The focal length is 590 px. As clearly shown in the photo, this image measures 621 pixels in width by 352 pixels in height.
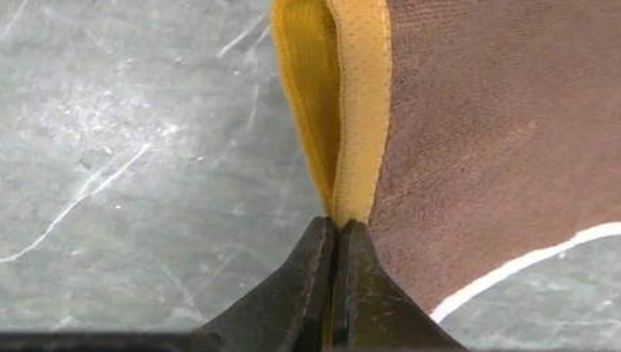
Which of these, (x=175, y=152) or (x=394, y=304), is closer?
(x=394, y=304)

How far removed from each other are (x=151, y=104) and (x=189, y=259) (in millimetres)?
77

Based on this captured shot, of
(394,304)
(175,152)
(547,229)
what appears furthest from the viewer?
(547,229)

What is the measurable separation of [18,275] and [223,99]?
5.02 inches

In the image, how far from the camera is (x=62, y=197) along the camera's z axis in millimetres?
269

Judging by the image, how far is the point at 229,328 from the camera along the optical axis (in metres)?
0.082

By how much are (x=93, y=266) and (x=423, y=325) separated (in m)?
0.234

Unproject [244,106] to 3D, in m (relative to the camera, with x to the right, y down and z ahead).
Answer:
(-0.028, -0.030, 0.256)

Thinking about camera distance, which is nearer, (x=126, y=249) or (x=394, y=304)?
(x=394, y=304)

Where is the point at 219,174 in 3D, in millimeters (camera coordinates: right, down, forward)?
(-40, -1, 269)

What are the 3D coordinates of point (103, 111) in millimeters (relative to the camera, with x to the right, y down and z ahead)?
(-85, -27, 253)

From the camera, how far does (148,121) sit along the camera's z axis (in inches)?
10.08

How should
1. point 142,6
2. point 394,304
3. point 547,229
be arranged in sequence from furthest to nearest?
1. point 547,229
2. point 142,6
3. point 394,304

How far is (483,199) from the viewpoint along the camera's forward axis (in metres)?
0.273

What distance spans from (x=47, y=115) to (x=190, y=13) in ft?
0.243

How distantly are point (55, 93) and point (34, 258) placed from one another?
80 millimetres

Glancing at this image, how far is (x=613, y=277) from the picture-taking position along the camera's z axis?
12.16 inches

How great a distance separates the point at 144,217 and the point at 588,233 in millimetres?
219

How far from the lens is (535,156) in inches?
10.53

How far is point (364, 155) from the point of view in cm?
14.5

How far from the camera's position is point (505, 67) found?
0.249 metres

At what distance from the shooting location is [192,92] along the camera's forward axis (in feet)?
0.827
